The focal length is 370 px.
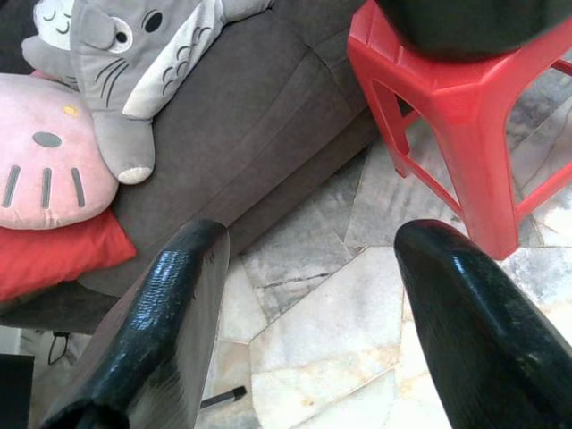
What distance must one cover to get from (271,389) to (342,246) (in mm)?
377

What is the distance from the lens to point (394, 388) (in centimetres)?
69.9

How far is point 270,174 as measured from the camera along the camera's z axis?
72.7 cm

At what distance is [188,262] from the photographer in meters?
0.070

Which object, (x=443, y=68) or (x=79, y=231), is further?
(x=79, y=231)

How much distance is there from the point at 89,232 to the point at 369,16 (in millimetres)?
616

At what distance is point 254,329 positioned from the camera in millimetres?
933

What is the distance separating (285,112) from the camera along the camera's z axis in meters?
0.652

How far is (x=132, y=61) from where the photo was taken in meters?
0.643

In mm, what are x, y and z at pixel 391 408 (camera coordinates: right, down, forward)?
(199, 374, 689)

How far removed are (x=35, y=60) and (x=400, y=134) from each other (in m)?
0.765

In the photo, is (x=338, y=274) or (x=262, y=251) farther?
(x=262, y=251)

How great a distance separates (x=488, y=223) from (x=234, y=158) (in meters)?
0.456

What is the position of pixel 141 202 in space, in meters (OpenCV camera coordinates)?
(-0.291, -0.024, 0.713)

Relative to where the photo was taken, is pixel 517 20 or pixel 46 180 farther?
pixel 46 180

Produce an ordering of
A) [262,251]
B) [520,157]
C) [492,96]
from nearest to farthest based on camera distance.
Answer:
[492,96], [520,157], [262,251]

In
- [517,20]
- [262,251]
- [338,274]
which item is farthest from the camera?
[262,251]

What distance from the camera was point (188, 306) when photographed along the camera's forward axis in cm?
6.3

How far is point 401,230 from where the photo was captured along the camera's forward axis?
0.101m

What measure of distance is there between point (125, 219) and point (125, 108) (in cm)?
21.6

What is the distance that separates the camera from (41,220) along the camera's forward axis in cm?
60.5

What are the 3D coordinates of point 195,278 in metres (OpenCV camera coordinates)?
(-0.017, 0.012, 0.068)
